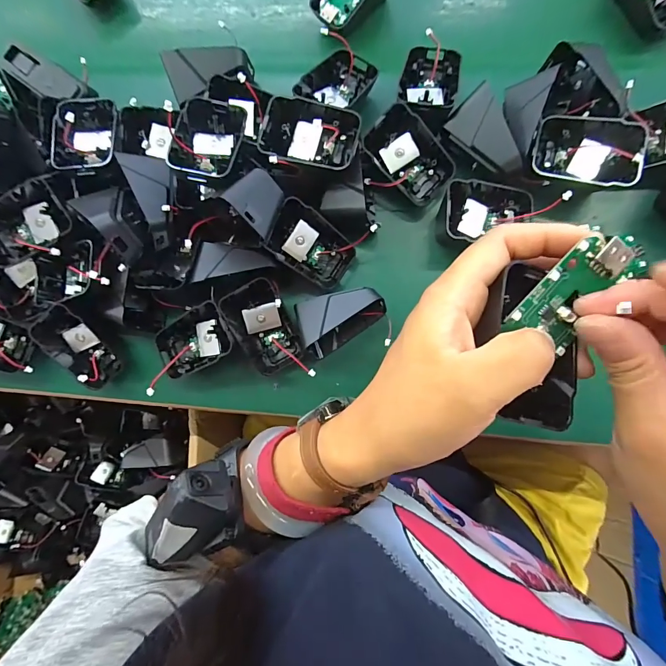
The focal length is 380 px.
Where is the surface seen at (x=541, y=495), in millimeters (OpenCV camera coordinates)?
(238, 185, 433)

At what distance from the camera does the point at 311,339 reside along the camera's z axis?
0.271 metres

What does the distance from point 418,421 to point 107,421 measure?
459 mm

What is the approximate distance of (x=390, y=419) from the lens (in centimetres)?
15.8

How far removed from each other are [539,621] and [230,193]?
0.919ft

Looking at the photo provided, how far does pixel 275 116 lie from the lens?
0.276m

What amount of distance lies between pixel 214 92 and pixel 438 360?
0.284 metres

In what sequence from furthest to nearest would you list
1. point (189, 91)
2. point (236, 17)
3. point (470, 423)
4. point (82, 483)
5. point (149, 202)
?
point (82, 483) → point (236, 17) → point (189, 91) → point (149, 202) → point (470, 423)

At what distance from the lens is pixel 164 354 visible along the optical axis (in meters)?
0.310

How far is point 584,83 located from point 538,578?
1.122 feet

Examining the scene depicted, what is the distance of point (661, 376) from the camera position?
0.144 metres

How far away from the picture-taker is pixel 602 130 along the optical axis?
0.888 feet

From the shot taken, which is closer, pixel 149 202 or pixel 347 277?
pixel 149 202

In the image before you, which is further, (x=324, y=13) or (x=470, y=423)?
(x=324, y=13)

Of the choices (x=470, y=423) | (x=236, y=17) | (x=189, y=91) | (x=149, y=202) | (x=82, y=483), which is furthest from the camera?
(x=82, y=483)

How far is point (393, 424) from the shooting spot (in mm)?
157

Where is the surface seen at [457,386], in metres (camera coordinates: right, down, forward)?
(0.046, 0.020, 0.140)

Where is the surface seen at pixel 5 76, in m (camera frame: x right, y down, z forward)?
(-0.285, -0.223, 0.330)

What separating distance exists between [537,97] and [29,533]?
800 millimetres

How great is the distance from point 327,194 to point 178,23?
25.0cm

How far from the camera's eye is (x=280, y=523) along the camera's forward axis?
216 millimetres

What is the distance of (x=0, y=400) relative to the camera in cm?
52.5

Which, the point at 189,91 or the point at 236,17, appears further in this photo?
the point at 236,17
